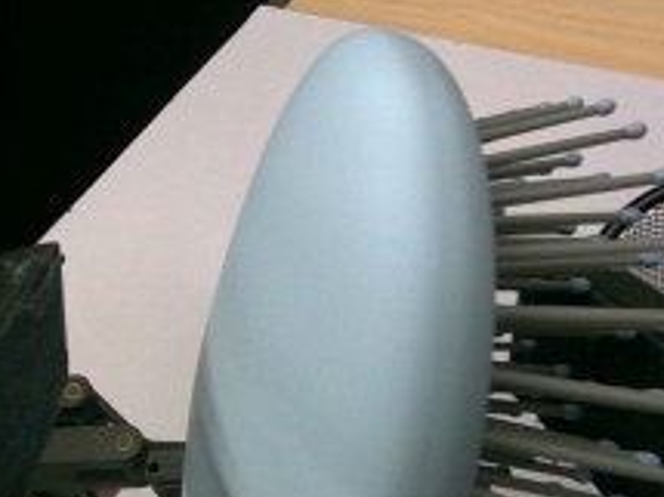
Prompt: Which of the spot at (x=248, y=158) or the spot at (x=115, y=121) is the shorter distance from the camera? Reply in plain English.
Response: The spot at (x=248, y=158) sits closer.

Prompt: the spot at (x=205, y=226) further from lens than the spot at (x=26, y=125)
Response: No.

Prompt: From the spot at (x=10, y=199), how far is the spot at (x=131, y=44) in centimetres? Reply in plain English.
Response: It comes to 39.6 cm.

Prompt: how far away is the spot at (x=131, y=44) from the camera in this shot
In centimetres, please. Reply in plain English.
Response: About 130.2 cm from the camera.

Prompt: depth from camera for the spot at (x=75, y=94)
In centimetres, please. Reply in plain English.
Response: The camera is 122.2 cm from the spot at (x=75, y=94).

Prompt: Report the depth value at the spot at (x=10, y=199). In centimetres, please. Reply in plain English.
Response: 115.9 cm or so.

